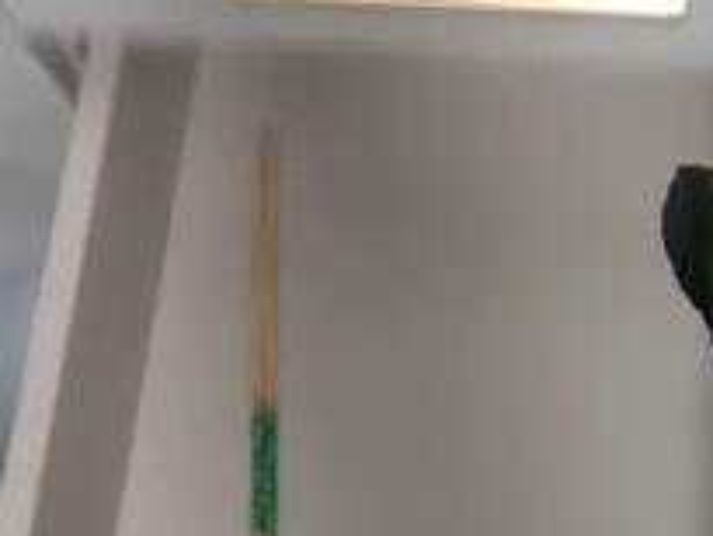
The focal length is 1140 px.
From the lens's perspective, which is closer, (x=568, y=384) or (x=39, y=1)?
(x=39, y=1)

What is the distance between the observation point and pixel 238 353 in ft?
2.159

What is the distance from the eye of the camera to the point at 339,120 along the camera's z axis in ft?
2.255

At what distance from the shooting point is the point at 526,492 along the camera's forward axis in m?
0.639

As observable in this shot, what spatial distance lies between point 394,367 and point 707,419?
16.4 cm

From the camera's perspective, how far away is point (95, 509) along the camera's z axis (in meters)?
0.592

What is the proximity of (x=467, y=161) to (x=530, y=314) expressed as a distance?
0.095 meters

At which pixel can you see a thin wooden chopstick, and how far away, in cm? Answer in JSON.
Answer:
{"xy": [266, 384], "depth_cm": 65.2}

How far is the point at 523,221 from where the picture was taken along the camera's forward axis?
66.5 cm

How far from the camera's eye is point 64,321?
1.701 feet

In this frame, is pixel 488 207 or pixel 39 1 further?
pixel 488 207

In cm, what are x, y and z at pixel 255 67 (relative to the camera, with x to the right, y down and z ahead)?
(-6.2, -12.1, 68.2)

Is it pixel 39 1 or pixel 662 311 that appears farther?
pixel 662 311

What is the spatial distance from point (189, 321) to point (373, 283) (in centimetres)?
10.9

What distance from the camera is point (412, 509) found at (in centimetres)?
64.1

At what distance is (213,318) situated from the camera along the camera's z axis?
0.662 meters

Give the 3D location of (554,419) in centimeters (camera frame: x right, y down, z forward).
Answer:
(10.4, 8.2, 64.5)

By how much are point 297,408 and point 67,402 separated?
161mm
